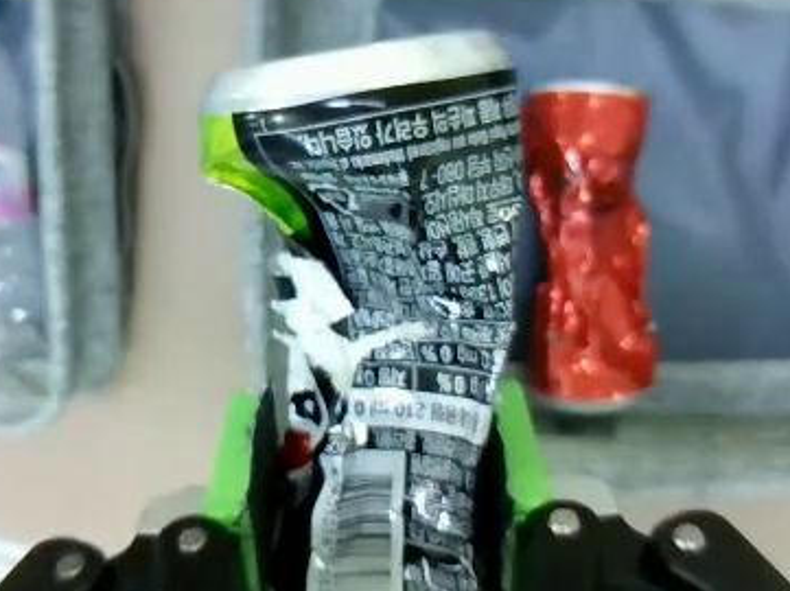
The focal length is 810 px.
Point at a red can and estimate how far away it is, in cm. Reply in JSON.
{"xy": [589, 246], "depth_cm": 29.4}
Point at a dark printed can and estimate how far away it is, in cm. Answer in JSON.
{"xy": [381, 388], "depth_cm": 11.4}
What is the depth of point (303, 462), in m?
0.122
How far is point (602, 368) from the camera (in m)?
0.293
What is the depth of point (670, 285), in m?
0.334
